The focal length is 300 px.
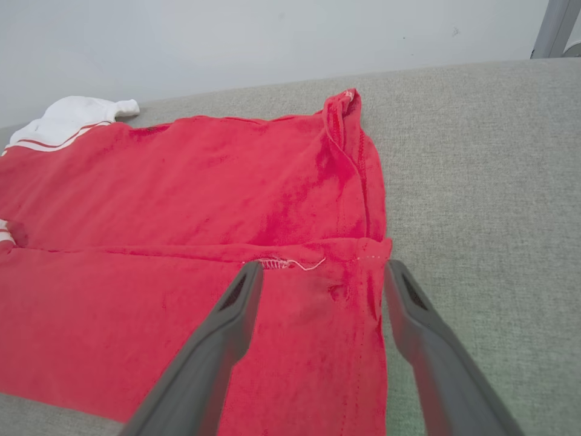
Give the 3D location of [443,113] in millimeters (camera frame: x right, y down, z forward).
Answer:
(122, -83, 226)

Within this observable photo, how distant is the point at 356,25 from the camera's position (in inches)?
15.83

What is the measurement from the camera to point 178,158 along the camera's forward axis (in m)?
0.255

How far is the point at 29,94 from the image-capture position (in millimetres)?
609

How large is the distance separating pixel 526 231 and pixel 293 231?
0.135 m

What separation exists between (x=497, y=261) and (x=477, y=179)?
5.9cm

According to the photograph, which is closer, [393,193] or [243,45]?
[393,193]

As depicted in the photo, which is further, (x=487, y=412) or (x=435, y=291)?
(x=435, y=291)

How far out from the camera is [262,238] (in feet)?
0.618

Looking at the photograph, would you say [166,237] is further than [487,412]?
Yes

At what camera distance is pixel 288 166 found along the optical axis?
0.214 m

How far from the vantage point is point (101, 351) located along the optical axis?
17.7cm

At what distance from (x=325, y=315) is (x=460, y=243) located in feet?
0.287

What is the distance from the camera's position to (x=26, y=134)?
341 mm

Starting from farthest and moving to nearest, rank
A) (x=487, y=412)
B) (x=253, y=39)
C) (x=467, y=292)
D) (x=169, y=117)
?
(x=253, y=39)
(x=169, y=117)
(x=467, y=292)
(x=487, y=412)

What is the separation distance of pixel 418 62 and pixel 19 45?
0.666 m

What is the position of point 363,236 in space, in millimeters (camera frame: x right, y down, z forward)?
(41, 10, 165)

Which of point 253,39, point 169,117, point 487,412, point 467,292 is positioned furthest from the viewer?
point 253,39

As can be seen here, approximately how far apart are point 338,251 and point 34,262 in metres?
0.225

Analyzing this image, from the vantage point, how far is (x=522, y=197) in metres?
0.168

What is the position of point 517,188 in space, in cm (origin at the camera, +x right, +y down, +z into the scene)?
(14.1, -1.9, 17.3)

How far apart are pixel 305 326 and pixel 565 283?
0.133 meters

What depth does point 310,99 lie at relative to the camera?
284 mm
